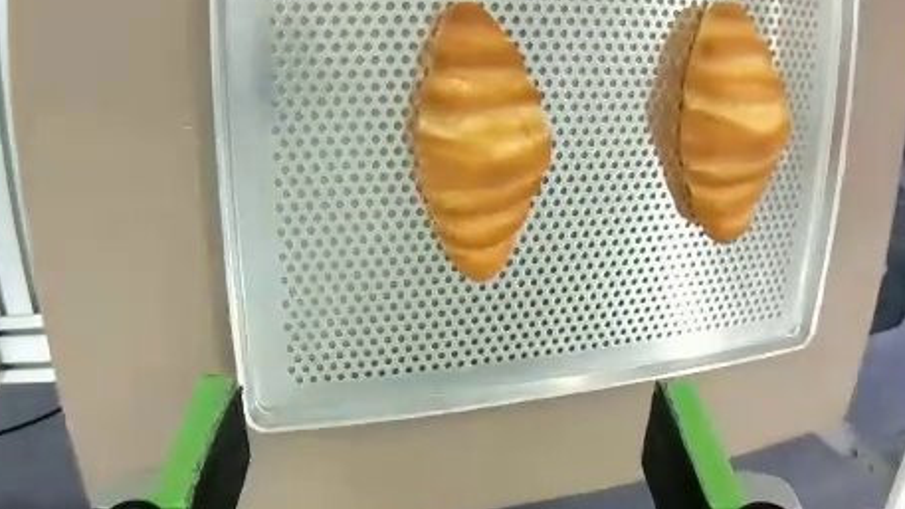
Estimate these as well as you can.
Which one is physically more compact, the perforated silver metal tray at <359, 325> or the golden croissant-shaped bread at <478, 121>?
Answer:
the golden croissant-shaped bread
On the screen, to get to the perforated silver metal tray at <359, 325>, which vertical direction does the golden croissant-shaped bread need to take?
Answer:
down
